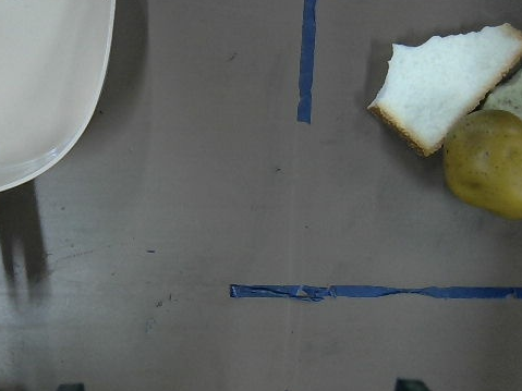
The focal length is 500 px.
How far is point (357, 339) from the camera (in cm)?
41.6
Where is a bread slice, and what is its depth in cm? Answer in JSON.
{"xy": [438, 80], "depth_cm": 36.8}
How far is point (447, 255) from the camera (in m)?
0.405
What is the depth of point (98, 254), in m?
0.401
